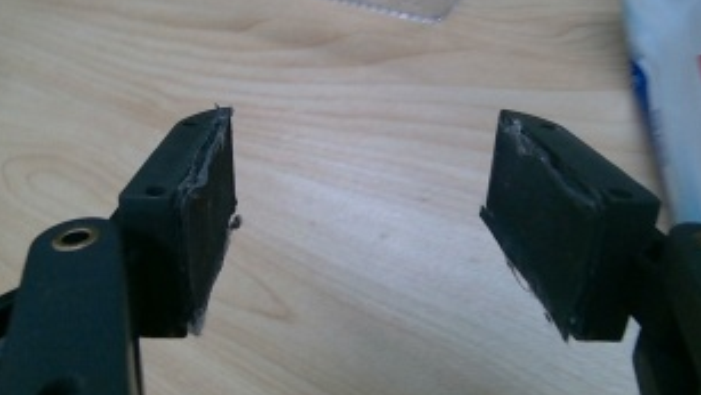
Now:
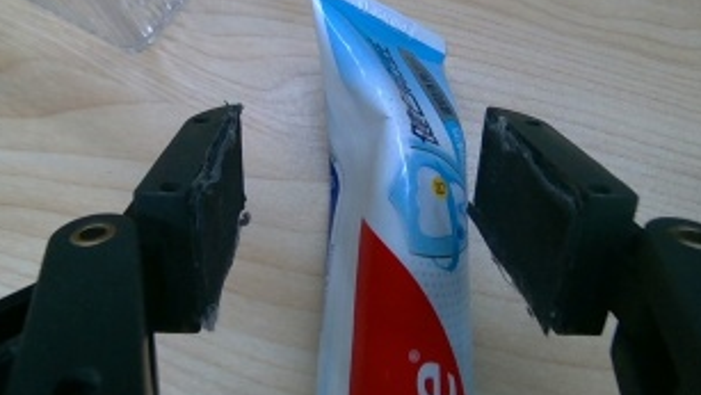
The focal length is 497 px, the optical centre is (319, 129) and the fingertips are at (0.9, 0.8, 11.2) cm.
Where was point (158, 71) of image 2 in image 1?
[457, 33]
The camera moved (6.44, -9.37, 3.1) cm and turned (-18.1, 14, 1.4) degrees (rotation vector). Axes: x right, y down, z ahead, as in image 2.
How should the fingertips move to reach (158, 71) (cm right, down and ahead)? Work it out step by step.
In image 1: (457, 33)
Lens distortion: small
Without the rotation = (457, 33) rotated by (18.1, -14, -1.4) degrees = (335, -142)
Shift in y = -142 - 71 = -213 px
Pixels from centre = -142 - 129 = -271 px
Depth = (focal length * move down - pixels from centre * move ahead) / shift = (497 * (-9.37) - (-271) * 3.1) / (-213) = (-4656.89 - (-840.1)) / (-213) = -3816.79 / (-213) = 17.9 cm
Right of the camera = (x - centre x) * depth / focal length = (158 - 319) * 17.9 / 497 = -5.8 cm
Down from the camera = (y - centre y) * depth / focal length = (71 - 129) * 17.9 / 497 = -2.1 cm
Offset = (right, down, depth) - fingertips = (-5.8, -2.1, 17.9) - (0.9, 0.8, 11.2) = (-6.7, -2.9, 6.7) cm
If I closed now, would that point be between the fingertips? no
